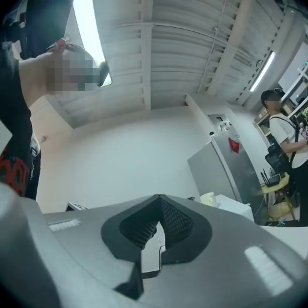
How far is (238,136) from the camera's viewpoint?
128.0cm

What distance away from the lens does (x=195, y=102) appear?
163.2 cm

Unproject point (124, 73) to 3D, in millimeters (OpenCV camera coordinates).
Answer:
(-515, -1337, 1189)

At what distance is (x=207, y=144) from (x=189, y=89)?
1647 mm

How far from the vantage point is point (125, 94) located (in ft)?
5.095

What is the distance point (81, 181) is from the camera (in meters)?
1.207

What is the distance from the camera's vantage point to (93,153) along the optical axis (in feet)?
4.597

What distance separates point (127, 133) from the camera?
156.1 cm

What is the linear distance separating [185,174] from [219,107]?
169.2 cm

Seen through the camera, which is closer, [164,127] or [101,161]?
[101,161]

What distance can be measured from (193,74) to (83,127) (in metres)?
2.555

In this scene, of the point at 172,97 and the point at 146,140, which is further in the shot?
the point at 172,97

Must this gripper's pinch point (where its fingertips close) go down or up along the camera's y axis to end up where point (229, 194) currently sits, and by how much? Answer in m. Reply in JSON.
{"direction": "down", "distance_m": 0.340}

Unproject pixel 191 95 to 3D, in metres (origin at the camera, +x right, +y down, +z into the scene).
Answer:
(0.834, -1.319, 1.728)

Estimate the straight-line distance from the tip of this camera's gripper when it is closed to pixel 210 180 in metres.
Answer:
1.003

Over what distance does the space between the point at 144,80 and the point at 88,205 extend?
6.965 ft

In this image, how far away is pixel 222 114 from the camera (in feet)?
4.948

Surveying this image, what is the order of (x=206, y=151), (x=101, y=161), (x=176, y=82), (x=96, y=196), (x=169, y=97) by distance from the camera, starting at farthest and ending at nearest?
1. (x=169, y=97)
2. (x=176, y=82)
3. (x=101, y=161)
4. (x=96, y=196)
5. (x=206, y=151)

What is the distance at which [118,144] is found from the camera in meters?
1.475

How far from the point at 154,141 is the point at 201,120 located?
105.0cm

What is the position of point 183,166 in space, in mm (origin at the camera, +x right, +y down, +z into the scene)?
(440, 189, 1320)

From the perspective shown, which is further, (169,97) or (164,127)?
(169,97)

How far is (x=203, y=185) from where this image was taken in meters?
0.983

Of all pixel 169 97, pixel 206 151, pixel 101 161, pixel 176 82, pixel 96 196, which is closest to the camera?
pixel 206 151

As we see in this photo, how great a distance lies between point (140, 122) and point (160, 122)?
393 millimetres

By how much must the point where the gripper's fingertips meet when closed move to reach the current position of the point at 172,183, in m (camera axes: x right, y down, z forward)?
(0.251, 0.361, 1.112)

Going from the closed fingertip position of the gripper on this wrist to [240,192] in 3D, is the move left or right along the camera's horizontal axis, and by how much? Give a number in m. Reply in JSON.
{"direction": "right", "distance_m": 0.714}
